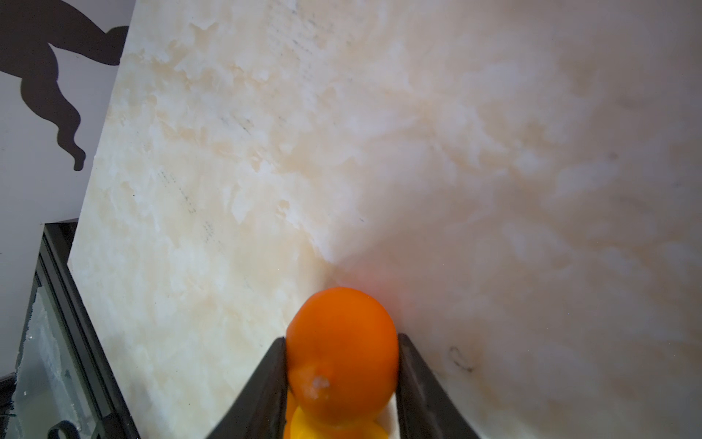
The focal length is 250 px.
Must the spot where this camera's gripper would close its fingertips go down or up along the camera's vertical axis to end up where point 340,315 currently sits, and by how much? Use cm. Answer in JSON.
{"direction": "up", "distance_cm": 1.7}

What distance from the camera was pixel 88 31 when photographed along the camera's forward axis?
8.74 inches

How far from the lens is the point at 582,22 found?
0.230 ft

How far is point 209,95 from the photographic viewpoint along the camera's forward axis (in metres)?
0.15

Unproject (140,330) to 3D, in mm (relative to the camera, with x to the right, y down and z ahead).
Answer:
(-158, 90, 193)

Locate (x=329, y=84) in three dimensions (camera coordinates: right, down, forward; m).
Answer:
(-0.005, -0.051, 0.108)

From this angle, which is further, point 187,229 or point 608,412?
point 187,229

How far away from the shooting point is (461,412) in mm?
88

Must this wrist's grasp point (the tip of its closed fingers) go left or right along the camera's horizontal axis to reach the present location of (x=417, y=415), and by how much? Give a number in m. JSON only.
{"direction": "right", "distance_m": 0.023}

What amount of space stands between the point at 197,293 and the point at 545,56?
198 mm

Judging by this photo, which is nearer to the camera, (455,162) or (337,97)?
(455,162)

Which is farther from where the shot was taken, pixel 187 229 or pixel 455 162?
pixel 187 229

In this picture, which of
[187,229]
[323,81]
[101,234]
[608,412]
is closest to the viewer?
[608,412]

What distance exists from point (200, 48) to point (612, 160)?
0.20 m

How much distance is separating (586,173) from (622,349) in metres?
0.05

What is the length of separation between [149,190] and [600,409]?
0.25m

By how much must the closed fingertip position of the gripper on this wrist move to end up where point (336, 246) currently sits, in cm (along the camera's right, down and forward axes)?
(-0.1, -3.5, 1.5)

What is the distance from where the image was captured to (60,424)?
19.2cm

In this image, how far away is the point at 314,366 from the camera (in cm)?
7.7

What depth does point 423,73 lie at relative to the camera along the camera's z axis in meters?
0.09

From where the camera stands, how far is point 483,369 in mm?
84

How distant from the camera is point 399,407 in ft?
0.29

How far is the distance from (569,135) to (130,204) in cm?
26.4

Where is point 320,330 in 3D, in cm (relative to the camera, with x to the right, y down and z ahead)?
(-0.7, 3.8, 8.2)

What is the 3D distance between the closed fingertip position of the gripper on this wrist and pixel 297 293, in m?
0.04

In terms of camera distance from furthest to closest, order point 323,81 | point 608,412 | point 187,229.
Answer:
point 187,229 > point 323,81 > point 608,412

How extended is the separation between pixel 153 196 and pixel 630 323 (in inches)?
9.63
